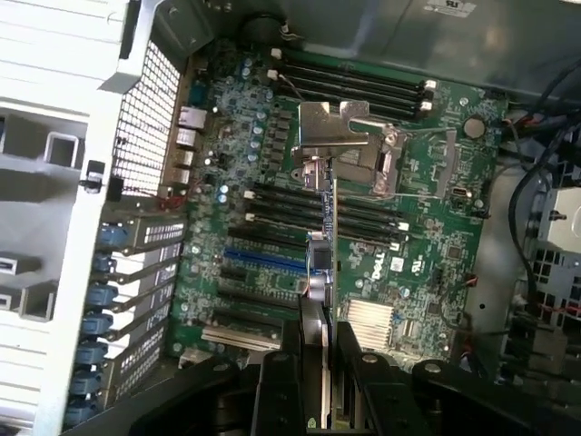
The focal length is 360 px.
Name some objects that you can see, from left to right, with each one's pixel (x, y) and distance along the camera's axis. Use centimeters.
1. green motherboard: [406, 257], 34.8 cm
2. black cable: [457, 328], 34.5 cm
3. black cable: [475, 363], 34.5 cm
4. black cable: [486, 210], 33.1 cm
5. black cable: [503, 152], 34.6 cm
6. black cable: [526, 131], 33.9 cm
7. black cable: [563, 106], 33.9 cm
8. black cable: [566, 73], 27.9 cm

